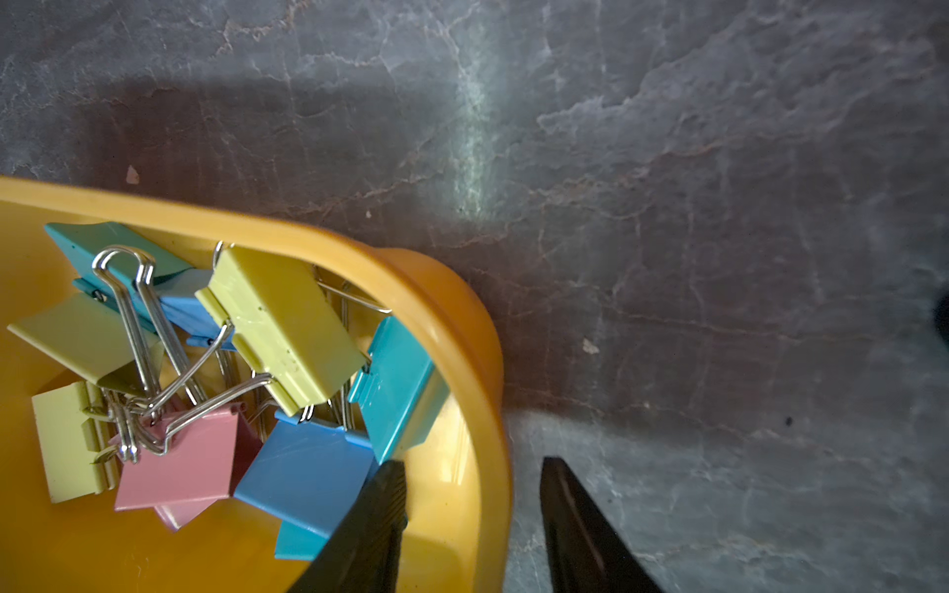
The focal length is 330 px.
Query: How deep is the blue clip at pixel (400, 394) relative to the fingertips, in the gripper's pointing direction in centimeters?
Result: 2.1 cm
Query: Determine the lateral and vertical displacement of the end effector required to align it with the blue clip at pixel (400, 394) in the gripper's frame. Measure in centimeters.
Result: left: 2.3 cm, up: 1.1 cm
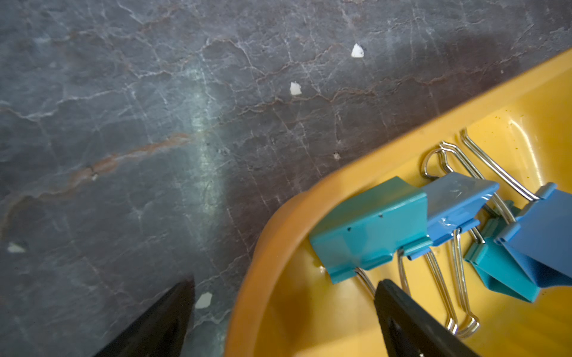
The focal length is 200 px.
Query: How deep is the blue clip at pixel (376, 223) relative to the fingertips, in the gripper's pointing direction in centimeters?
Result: 1.0 cm
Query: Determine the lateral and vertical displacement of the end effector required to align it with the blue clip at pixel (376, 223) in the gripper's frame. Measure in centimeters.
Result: right: 4.2 cm, up: 2.9 cm
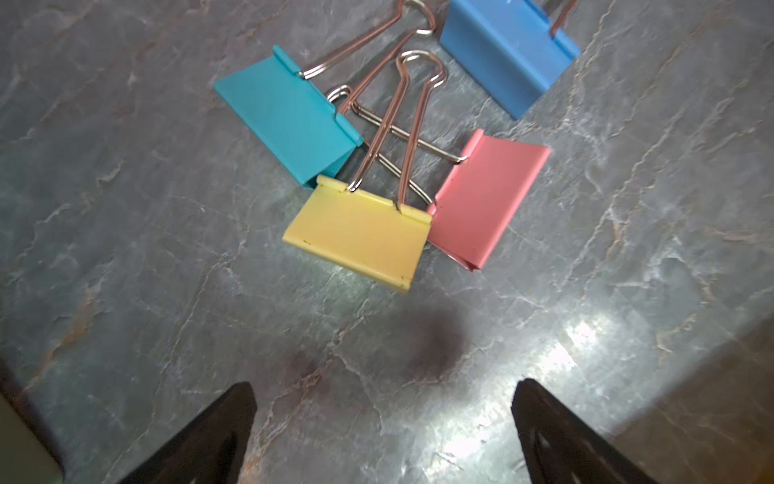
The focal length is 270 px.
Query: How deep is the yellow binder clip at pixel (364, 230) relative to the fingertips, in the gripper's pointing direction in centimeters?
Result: 3.4 cm
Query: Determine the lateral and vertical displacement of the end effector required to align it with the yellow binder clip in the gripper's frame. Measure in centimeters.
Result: left: 0.8 cm, up: 4.3 cm
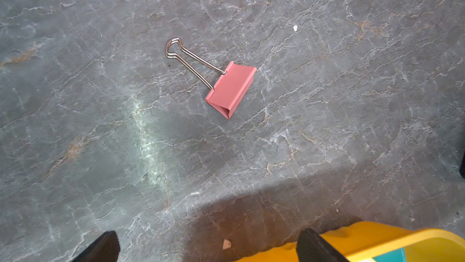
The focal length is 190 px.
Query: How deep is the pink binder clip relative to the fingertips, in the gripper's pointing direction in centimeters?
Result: 12.3 cm
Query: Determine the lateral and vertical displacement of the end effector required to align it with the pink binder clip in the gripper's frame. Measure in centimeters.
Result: right: 2.0 cm, up: 3.6 cm
